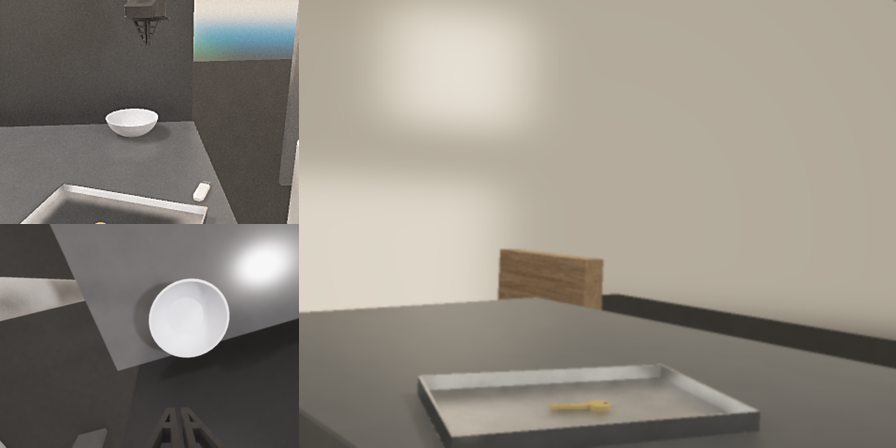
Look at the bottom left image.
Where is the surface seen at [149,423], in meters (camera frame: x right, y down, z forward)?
(0.001, 0.154, 0.274)

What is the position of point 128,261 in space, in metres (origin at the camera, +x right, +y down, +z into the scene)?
(-0.032, -0.113, 0.237)

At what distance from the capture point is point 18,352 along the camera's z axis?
1029 millimetres

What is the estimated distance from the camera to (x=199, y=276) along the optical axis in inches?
9.39

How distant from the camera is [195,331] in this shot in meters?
0.262

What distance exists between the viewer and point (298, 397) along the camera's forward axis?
222mm

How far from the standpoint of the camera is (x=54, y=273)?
0.864 metres

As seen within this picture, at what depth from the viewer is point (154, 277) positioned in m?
0.243

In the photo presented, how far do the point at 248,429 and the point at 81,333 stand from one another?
0.948 m

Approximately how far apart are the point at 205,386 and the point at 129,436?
16.8 centimetres

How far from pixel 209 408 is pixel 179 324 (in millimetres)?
152

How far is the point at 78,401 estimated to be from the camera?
113.4 cm

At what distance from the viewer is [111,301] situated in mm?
258

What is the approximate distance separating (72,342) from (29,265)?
46.3 cm

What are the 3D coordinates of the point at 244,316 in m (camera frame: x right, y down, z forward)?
(0.160, -0.033, 0.255)

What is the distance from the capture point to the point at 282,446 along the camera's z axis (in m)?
0.175
